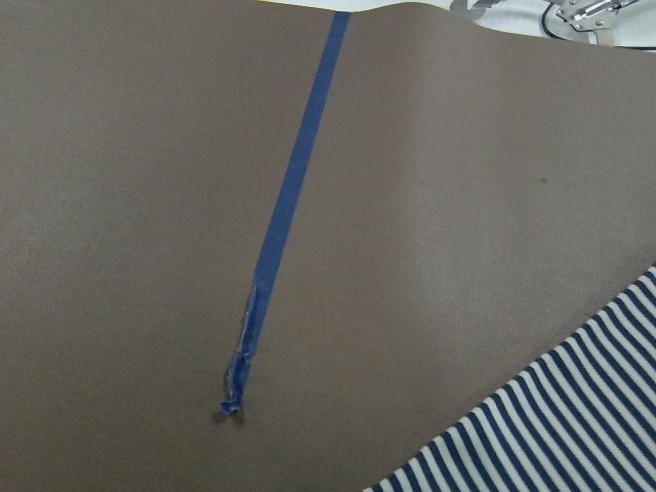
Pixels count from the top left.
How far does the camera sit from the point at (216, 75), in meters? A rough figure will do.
Roughly 0.27 m
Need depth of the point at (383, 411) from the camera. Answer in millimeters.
Roughly 179 mm
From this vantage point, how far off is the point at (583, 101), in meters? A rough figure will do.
Roughly 0.27 m
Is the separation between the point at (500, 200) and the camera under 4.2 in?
No
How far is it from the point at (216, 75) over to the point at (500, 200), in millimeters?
Roughly 172 mm
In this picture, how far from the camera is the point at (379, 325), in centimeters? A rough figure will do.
Roughly 20 cm
